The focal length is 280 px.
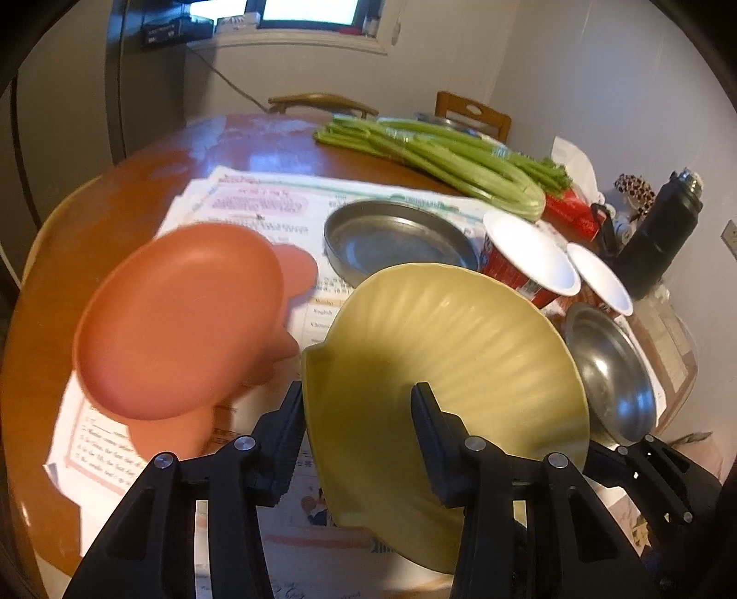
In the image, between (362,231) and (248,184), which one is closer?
(362,231)

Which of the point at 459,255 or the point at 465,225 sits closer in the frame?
the point at 459,255

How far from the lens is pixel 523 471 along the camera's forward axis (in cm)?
6.6

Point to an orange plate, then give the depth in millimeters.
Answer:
[184, 317], 151 millimeters

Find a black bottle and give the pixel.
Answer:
(658,235)

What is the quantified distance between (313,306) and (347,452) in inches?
4.21

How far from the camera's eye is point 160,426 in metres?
0.107

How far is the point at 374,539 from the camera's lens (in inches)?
4.25

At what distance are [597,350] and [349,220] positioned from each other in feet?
0.912

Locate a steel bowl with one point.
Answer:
[612,373]

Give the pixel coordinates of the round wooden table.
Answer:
(115, 216)

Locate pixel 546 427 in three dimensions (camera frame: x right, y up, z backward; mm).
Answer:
(98, -60, -120)

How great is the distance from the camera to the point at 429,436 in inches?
3.50

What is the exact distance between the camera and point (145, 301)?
0.152m

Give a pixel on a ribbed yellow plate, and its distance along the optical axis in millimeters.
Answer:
[452,360], 149 millimeters

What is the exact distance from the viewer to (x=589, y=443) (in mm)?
101

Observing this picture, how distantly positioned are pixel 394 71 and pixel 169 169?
1.233 metres

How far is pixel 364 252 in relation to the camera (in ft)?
0.795

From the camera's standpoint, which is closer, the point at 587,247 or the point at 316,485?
the point at 316,485

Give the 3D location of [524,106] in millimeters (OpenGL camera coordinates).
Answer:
(755, 978, -900)

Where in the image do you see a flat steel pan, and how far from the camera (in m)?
(395, 240), 0.264 m

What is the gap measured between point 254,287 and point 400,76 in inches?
55.60

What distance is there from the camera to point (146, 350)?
0.134 m
